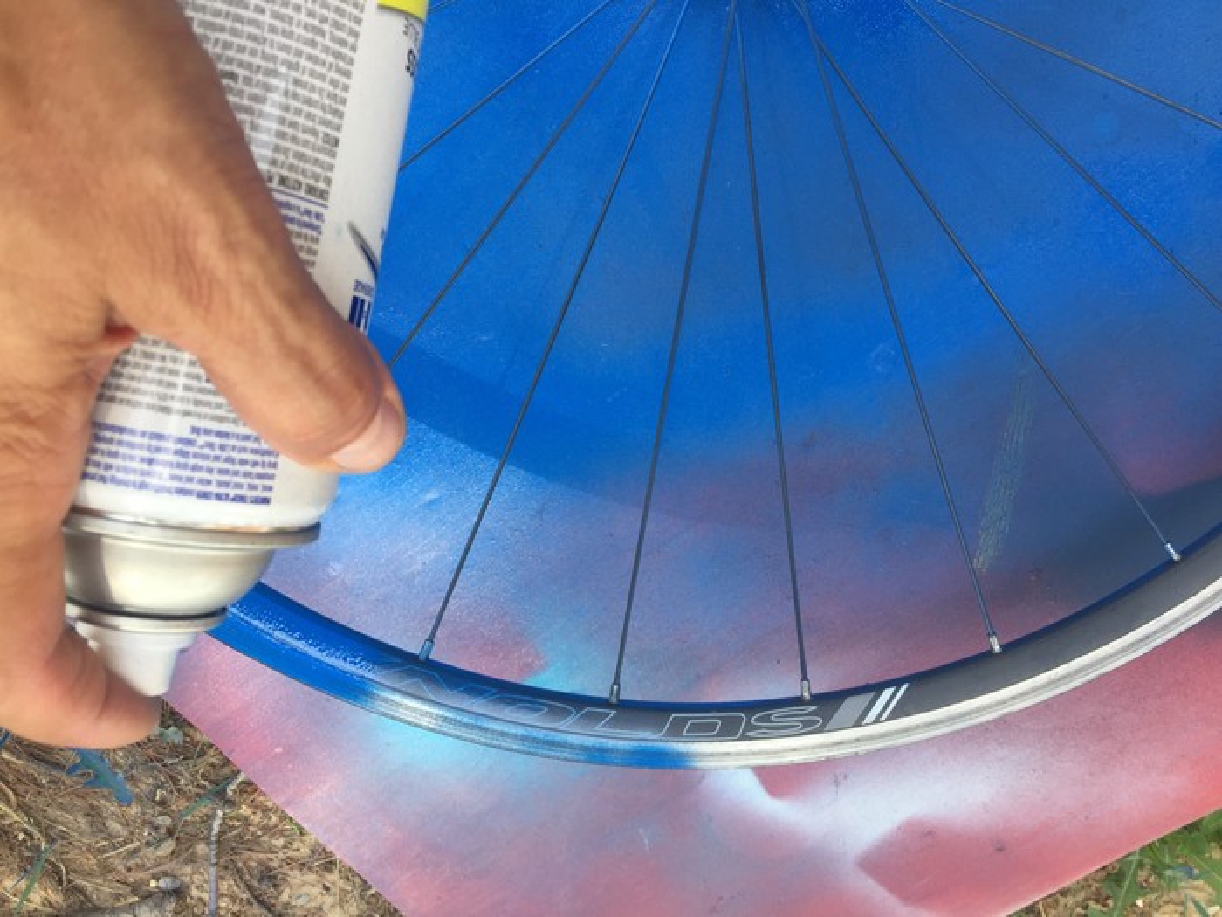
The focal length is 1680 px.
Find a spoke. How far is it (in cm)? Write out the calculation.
Position in the image: (772, 367)
Edges: (735, 16), (803, 697)
Size in the image = √((803 - 735)² + (697 - 16)²) = 684 px
Physical size ≈ 25.5 cm
Distance = focal length × physical size / size in the image = 1680 × 25.5 / 684 = 62.6 cm
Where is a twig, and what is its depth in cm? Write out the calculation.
Position in the image: (215, 844)
Edges: (208, 916), (240, 772)
Size in the image = √((240 - 208)² + (916 - 772)²) = 148 px
Physical size ≈ 6.6 cm
Distance = focal length × physical size / size in the image = 1680 × 6.6 / 148 = 74.9 cm
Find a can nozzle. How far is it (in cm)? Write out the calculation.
Position in the image: (137, 655)
Edges: (77, 631), (173, 668)
Size in the image = √((173 - 77)² + (668 - 631)²) = 103 px
Physical size ≈ 2.6 cm
Distance = focal length × physical size / size in the image = 1680 × 2.6 / 103 = 42.4 cm
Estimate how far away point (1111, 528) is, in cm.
63.9
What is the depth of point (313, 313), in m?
0.383
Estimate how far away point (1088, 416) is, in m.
0.634
